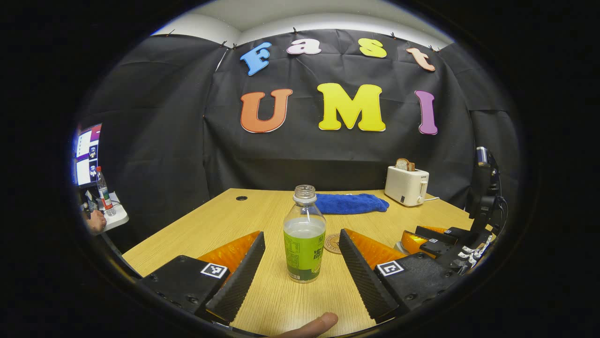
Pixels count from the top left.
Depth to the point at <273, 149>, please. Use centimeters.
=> 68.3 cm.
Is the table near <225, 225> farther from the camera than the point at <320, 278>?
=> Yes.
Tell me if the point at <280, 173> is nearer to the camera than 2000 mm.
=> Yes.
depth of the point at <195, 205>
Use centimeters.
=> 64.0 cm.
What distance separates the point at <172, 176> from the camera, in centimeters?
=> 52.4 cm.
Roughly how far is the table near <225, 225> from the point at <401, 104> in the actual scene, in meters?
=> 0.954 m.
